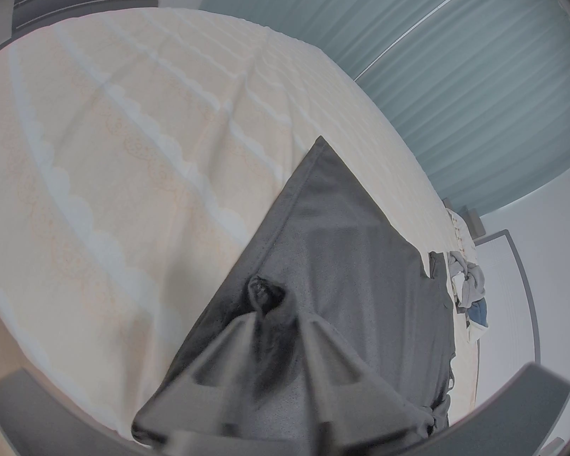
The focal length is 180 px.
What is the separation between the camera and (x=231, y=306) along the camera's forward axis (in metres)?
0.10

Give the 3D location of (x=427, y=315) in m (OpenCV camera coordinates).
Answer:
(0.245, 0.149, 0.248)

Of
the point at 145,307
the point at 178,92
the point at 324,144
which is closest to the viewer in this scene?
the point at 145,307

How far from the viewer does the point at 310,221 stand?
163 mm

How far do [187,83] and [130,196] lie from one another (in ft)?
0.47

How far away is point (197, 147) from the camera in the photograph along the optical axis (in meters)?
0.13

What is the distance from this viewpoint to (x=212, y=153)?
13.3 centimetres

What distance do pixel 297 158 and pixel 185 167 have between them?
123 mm

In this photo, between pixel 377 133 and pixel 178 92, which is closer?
pixel 178 92

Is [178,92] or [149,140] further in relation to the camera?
[178,92]

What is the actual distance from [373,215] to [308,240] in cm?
13.0

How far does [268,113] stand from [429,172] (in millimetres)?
1780

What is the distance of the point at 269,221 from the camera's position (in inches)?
5.61

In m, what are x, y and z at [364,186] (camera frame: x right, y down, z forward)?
(0.129, -0.066, 0.278)

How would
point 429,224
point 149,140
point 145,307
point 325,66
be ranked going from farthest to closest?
point 325,66
point 429,224
point 149,140
point 145,307

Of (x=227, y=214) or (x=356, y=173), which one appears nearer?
(x=227, y=214)

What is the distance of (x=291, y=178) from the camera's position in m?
0.17

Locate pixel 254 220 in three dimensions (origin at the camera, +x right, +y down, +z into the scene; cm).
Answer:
(-2.4, -0.6, 13.8)

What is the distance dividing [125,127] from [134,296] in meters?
0.12

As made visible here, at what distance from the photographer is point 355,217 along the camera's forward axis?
20.6 cm

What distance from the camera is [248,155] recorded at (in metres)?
0.16

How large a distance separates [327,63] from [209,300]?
1.00 meters

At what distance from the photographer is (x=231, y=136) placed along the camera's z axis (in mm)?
153
